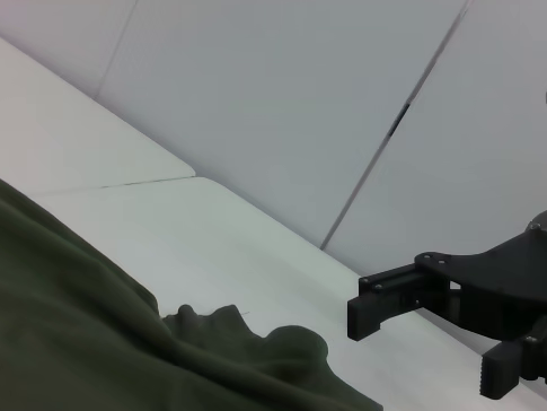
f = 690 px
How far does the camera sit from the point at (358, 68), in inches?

32.2 inches

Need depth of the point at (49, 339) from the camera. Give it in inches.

16.2 inches

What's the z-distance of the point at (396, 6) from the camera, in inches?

31.4 inches

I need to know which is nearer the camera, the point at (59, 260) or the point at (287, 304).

the point at (59, 260)

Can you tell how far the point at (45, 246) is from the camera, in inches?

19.9 inches

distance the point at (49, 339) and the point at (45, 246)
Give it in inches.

4.4 inches

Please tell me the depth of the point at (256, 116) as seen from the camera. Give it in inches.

34.3 inches

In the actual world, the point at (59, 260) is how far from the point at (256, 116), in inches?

16.8 inches

